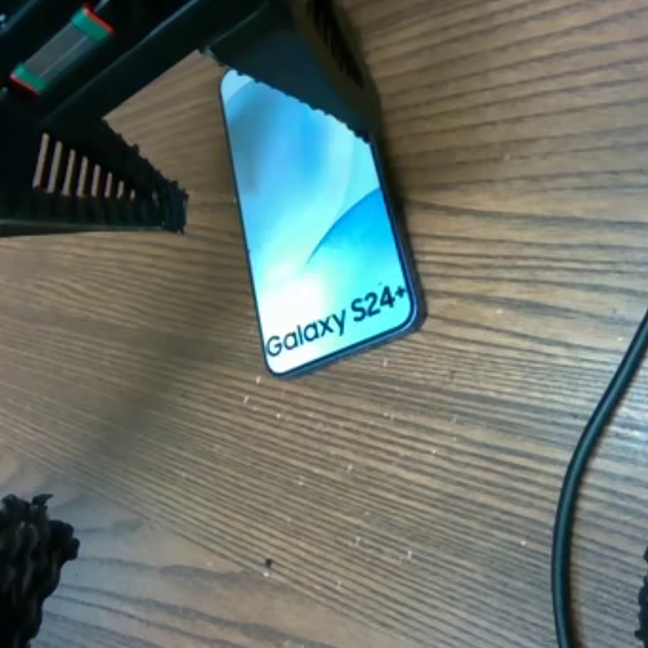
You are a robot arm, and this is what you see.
(1) Is the gripper going to be short of the phone at column 333, row 274 even after moving 0.3 meters in the direction it points?
Solution: no
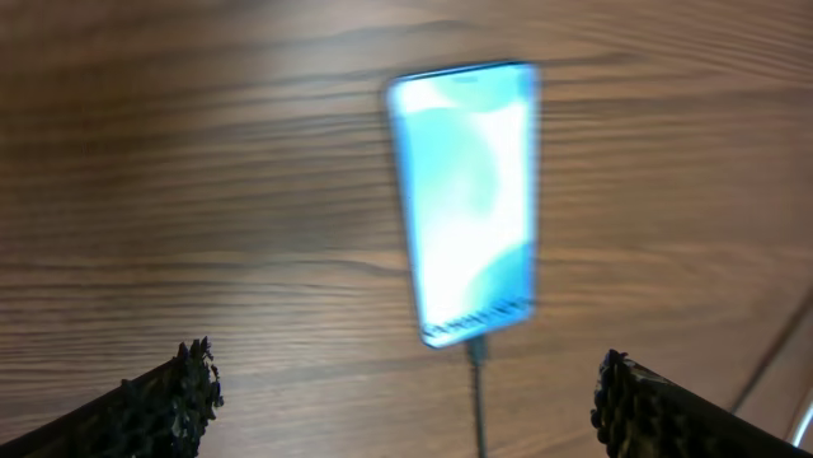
(2) Is the gripper going to be short of the phone at column 461, row 108 even after moving 0.2 meters in the direction it points?
Solution: no
